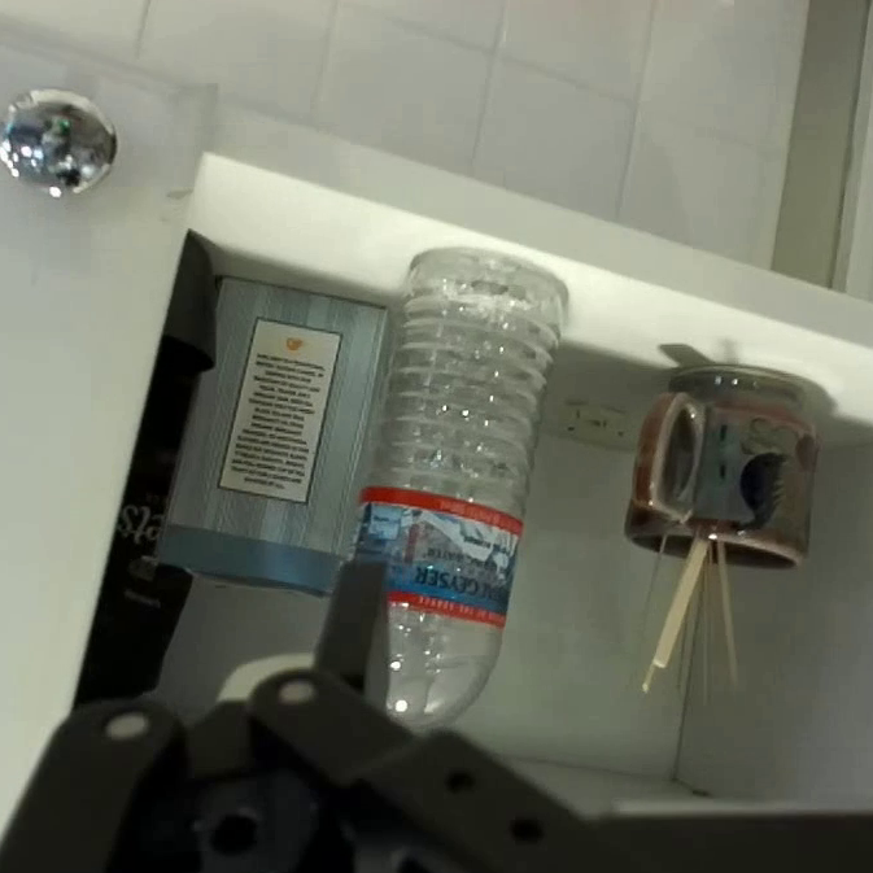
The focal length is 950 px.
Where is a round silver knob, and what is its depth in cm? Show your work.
Pixel: (57, 138)
Edges: (34, 186), (80, 95)
Apparent size = √((80 − 34)² + (186 − 95)²) = 102 px
True size ≈ 2.8 cm
Depth = focal length × true size / apparent size = 950 × 2.8 / 102 = 26.1 cm
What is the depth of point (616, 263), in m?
0.346
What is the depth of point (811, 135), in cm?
72.3
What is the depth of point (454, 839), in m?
0.084
